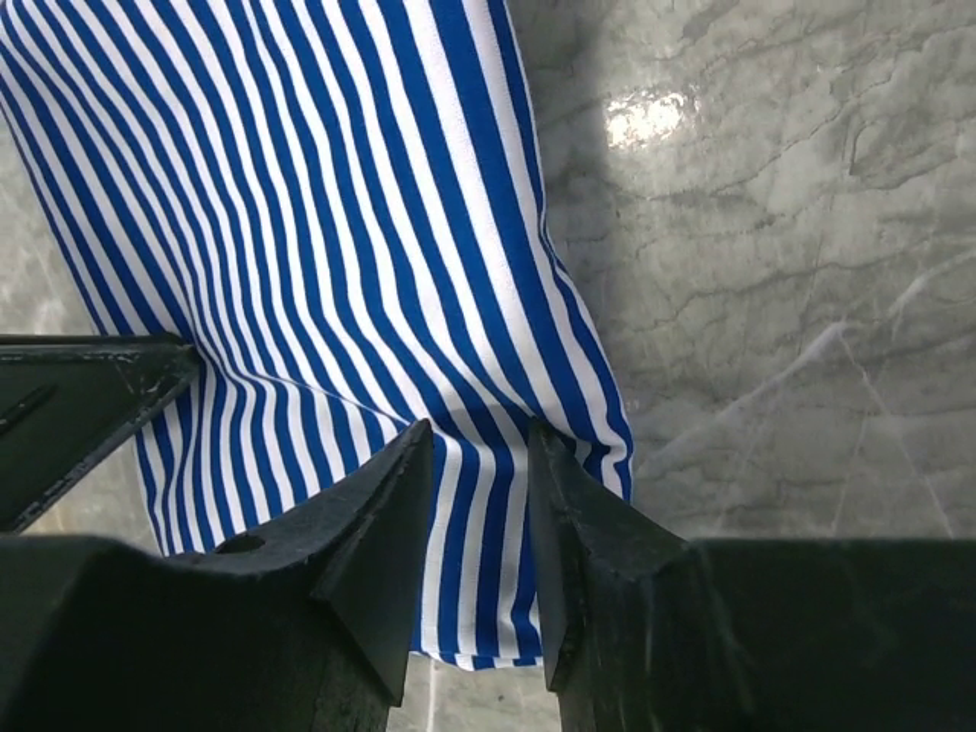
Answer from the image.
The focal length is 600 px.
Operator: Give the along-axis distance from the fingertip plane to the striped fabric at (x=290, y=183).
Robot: approximately 5.5 centimetres
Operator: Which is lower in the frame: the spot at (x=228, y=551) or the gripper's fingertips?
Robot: the spot at (x=228, y=551)
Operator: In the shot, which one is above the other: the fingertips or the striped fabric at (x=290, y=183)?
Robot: the striped fabric at (x=290, y=183)
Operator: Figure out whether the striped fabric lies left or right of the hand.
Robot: left
